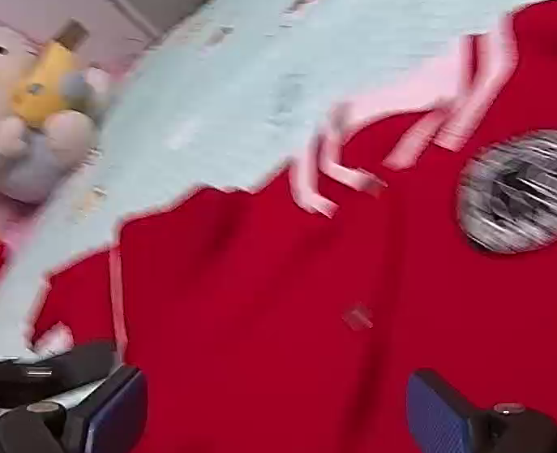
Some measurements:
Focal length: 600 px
<question>I need to know which is nearer the camera, pixel [499, 283] or pixel [332, 93].</question>
<answer>pixel [499, 283]</answer>
<question>Based on this photo, what's the distance between pixel [92, 319] and pixel [227, 62]? I need it in cm.</question>
<answer>47.5</answer>
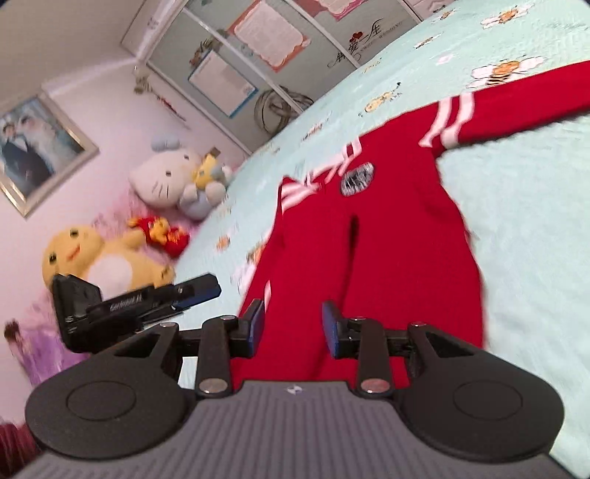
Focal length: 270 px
<question>I need to know which is nearer the camera, pixel [425, 166] or pixel [212, 93].</question>
<answer>pixel [425, 166]</answer>
<question>Based on this photo, what's the distance between pixel [425, 166] and pixel [151, 199]? I need it in cm.</question>
<answer>147.7</answer>
